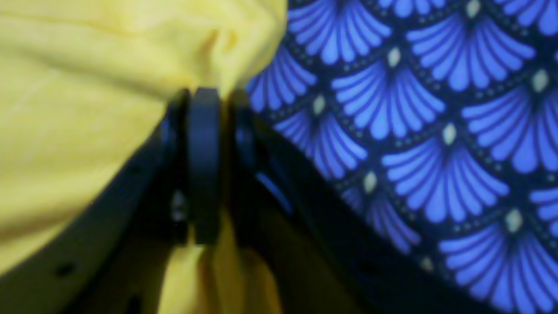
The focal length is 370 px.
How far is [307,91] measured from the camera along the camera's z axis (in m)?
0.13

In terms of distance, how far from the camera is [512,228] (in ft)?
0.40

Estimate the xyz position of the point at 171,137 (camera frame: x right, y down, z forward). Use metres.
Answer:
(-0.027, -0.005, 0.090)

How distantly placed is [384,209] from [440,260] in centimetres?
2.1

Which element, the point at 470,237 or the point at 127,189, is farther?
the point at 470,237

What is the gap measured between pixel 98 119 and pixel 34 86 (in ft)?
0.09

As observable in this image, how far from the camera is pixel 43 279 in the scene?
52 millimetres

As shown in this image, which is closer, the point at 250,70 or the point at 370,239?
the point at 370,239

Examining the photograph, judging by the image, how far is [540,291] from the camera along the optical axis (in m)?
0.12

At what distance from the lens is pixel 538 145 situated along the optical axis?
12.5 cm

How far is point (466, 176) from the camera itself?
4.90 inches

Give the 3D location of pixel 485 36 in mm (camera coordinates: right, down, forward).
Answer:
(65, -39, 130)

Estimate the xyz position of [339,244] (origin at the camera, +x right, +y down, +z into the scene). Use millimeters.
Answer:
(10, 15, 67)

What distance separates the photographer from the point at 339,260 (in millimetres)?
63

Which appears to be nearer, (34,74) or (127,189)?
(127,189)

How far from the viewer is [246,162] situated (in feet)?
0.30

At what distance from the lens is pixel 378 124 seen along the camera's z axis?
0.13 metres

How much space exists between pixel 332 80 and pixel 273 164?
5.6cm

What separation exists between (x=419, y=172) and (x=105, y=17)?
0.12 m

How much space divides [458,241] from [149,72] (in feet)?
0.36

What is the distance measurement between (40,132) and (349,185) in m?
0.11
